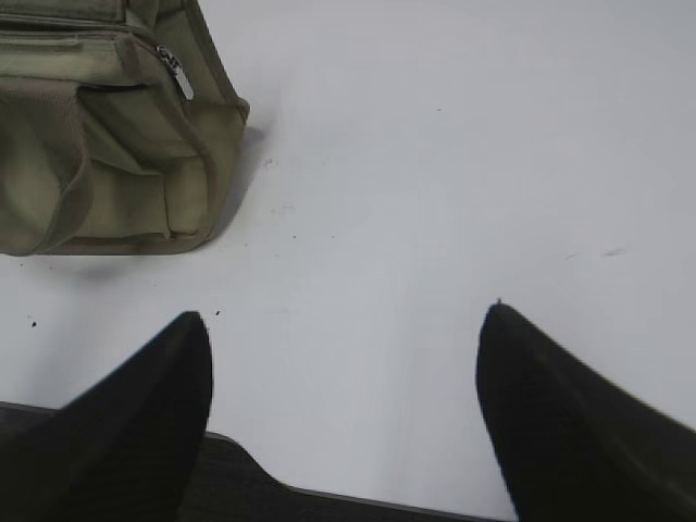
Checking: how far is the spot at pixel (x=570, y=223) from my camera right now? Measure in cm. Answer: 41.0 cm
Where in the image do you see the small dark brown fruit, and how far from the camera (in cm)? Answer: I don't see a small dark brown fruit.
Find the bag and give the pixel. Answer: (x=99, y=143)
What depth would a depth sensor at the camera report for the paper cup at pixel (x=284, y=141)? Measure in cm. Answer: There isn't a paper cup in this view.
